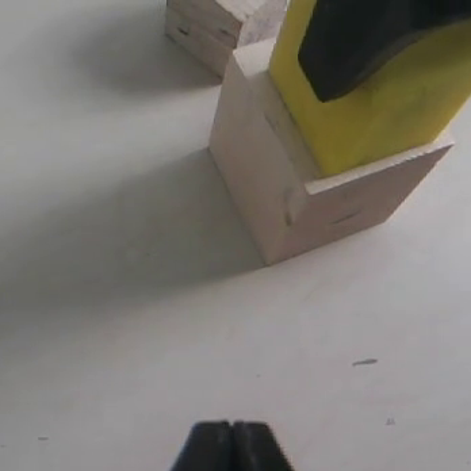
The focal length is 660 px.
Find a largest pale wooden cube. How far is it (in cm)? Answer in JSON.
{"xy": [297, 210], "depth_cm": 29.8}
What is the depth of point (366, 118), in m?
0.249
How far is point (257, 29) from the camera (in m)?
0.374
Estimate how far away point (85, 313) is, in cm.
33.0
